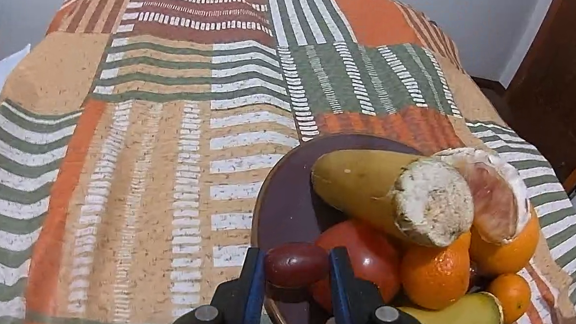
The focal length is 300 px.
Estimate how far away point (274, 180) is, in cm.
18.1
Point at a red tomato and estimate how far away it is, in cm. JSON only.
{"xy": [363, 257], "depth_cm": 12.8}
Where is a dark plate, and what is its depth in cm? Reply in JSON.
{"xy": [290, 197], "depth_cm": 18.2}
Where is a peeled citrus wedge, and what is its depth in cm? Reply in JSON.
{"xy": [490, 197], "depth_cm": 15.4}
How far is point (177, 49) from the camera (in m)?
0.282
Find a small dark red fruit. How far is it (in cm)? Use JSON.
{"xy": [296, 263], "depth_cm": 12.0}
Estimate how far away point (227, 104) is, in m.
0.252
